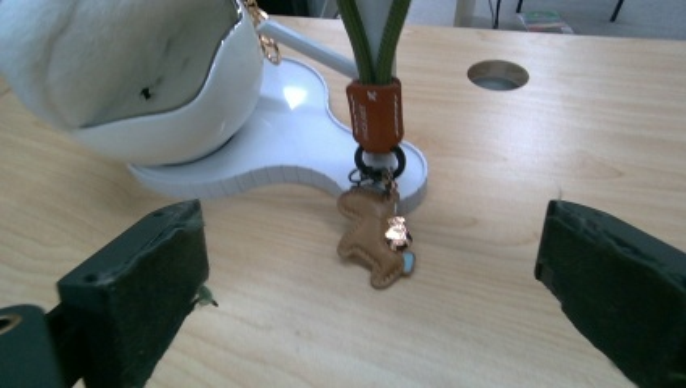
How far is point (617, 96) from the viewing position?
266mm

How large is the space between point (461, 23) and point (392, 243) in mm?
1466

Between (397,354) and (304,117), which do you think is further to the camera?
(304,117)

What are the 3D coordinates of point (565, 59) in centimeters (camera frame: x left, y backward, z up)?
(-19.7, -30.6, 11.9)

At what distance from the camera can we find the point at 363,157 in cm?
19.1

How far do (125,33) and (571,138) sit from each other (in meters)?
0.27

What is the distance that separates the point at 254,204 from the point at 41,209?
15.7 cm

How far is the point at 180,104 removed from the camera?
0.19 m

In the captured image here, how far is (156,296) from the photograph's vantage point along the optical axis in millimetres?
69

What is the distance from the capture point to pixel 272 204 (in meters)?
0.23

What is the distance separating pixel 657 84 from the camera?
10.63 inches

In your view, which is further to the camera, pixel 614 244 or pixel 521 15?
pixel 521 15

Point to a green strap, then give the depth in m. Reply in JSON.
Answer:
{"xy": [393, 34], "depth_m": 0.146}

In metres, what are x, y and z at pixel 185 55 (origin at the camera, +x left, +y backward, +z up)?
(0.094, -0.210, 0.084)

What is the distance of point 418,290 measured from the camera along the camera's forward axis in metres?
0.18

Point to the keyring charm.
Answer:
(372, 238)

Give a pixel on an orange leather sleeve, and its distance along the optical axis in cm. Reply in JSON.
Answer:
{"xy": [372, 113], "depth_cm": 16.5}

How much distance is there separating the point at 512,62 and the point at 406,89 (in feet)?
0.33

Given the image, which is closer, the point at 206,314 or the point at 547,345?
the point at 547,345

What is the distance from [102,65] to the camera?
0.531ft
